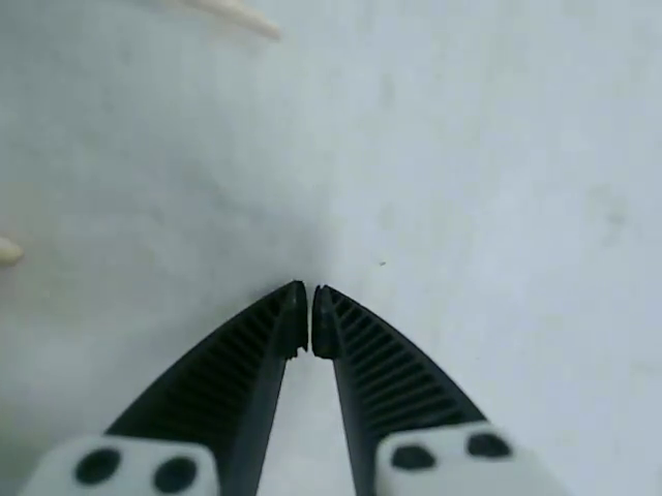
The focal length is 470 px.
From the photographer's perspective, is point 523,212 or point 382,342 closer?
point 382,342

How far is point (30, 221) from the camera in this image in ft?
0.405

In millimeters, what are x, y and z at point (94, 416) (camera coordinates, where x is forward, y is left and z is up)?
(142, 75, -51)

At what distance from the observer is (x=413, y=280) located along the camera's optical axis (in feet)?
0.487

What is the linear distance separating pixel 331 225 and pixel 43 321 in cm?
8.5

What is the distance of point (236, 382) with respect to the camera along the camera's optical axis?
95 mm

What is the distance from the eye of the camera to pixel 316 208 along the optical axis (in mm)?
136

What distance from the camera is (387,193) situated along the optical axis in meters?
0.139

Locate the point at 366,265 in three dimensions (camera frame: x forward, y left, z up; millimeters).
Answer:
(144, -8, -5)

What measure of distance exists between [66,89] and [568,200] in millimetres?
147

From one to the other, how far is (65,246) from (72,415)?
0.174 ft

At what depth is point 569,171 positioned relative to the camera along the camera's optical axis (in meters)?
0.146

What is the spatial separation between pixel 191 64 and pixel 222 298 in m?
0.065

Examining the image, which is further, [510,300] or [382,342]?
[510,300]

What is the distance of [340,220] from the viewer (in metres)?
0.139

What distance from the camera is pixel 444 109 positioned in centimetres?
13.5

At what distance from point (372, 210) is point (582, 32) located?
0.262 feet

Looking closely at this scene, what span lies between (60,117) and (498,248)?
0.130 m

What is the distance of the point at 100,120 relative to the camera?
0.120m

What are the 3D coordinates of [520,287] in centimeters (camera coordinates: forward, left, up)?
(15.6, -6.0, -1.3)
